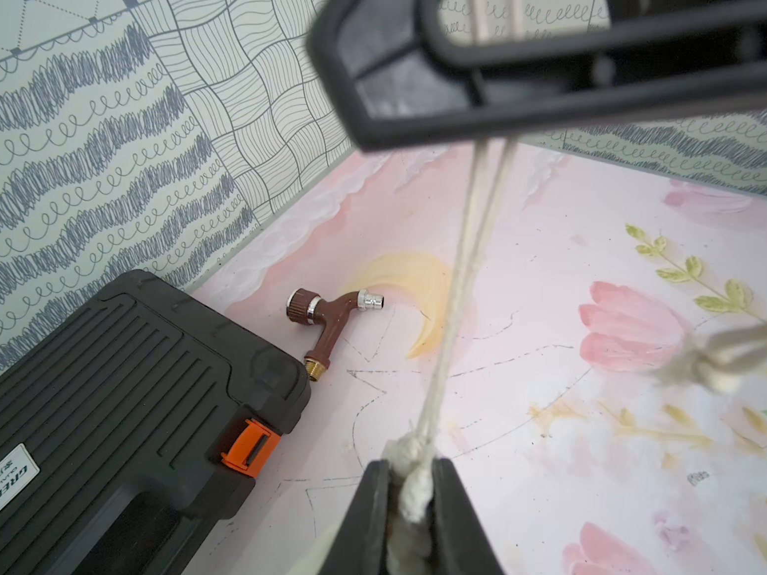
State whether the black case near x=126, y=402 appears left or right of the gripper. Left, as far as I can tell.
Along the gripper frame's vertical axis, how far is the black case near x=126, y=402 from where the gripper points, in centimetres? It's 12.4 cm down.
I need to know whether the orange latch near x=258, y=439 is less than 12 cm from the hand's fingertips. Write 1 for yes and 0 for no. 0
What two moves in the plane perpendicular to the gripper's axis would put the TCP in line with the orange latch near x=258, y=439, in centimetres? Go 12.8 cm left and 14.5 cm down.
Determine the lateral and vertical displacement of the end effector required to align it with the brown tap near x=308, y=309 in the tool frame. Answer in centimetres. It's 11.6 cm left and 10.2 cm down in the gripper's frame.
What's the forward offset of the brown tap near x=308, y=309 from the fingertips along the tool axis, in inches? About 10.6 in, forward only.
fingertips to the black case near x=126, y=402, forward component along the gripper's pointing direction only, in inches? Roughly 6.1 in ahead of the tips.
